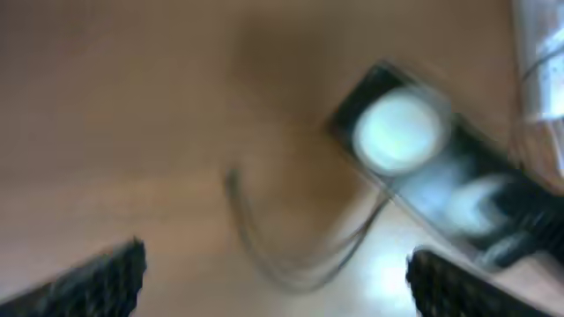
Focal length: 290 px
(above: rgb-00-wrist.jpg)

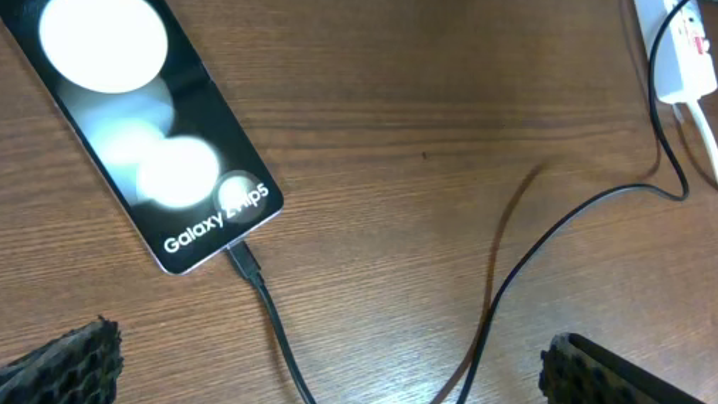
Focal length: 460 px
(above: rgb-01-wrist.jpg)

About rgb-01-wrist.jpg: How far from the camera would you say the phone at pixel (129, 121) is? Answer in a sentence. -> The camera is separated from the phone at pixel (129, 121) by 21.8 cm.
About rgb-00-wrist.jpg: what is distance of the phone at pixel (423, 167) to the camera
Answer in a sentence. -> The distance from the camera to the phone at pixel (423, 167) is 20.6 cm.
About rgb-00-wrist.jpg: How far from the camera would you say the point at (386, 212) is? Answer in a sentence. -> Relative to the camera, the point at (386, 212) sits at a depth of 33.6 cm.
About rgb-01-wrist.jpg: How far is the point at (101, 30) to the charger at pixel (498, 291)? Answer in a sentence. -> The real-world distance between the point at (101, 30) and the charger at pixel (498, 291) is approximately 28.0 cm.
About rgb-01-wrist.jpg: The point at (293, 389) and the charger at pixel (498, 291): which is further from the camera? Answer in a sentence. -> Between the point at (293, 389) and the charger at pixel (498, 291), the object deeper in the scene is the charger at pixel (498, 291).
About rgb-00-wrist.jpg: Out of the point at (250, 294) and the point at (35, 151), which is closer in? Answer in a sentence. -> For the point at (250, 294) versus the point at (35, 151), closer to the camera is the point at (35, 151).
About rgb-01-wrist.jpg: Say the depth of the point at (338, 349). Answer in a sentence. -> The distance between the camera and the point at (338, 349) comes out to 25.8 cm.
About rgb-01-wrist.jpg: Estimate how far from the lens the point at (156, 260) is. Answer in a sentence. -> The point at (156, 260) lies at roughly 21.7 cm from the camera.
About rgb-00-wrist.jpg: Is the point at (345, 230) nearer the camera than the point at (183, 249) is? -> no
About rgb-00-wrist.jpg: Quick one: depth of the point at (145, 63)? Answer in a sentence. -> The depth of the point at (145, 63) is 27.0 cm.
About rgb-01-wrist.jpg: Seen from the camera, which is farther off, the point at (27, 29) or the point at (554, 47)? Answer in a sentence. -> Between the point at (27, 29) and the point at (554, 47), the object deeper in the scene is the point at (554, 47).
